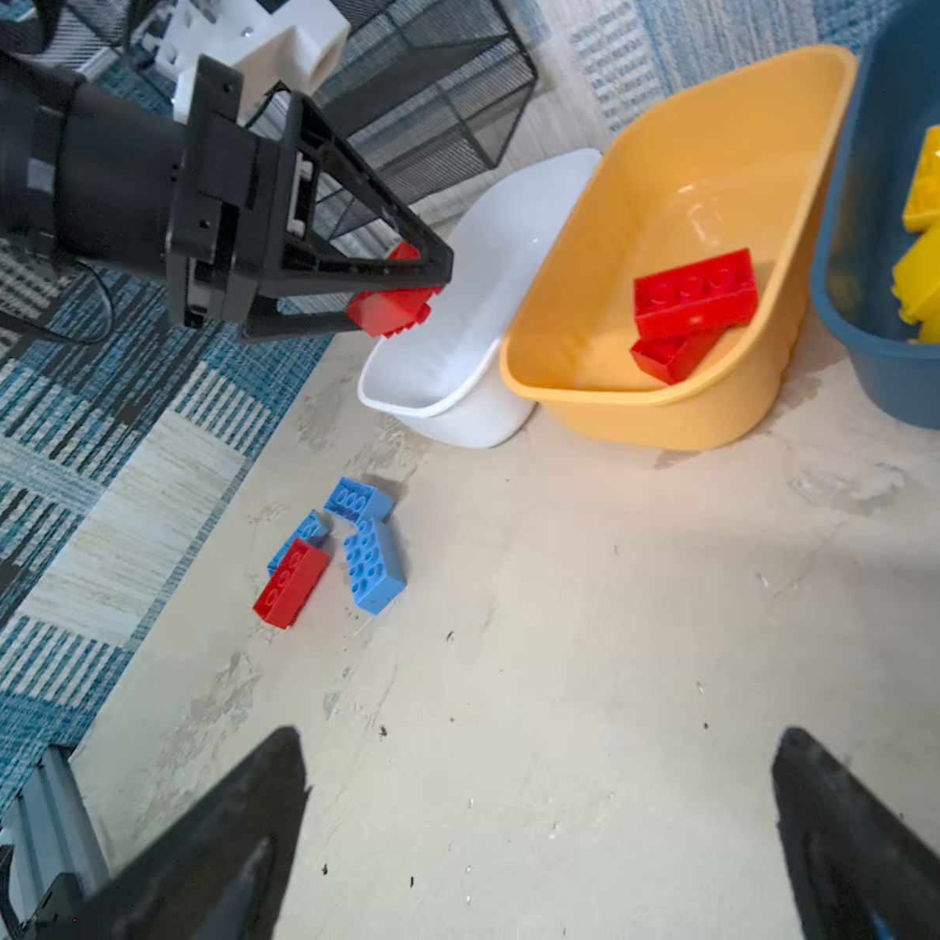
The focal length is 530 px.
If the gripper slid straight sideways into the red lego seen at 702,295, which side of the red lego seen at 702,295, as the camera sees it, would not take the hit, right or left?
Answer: right
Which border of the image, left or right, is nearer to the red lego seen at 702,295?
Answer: right
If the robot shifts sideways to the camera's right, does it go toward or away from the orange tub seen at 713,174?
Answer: toward
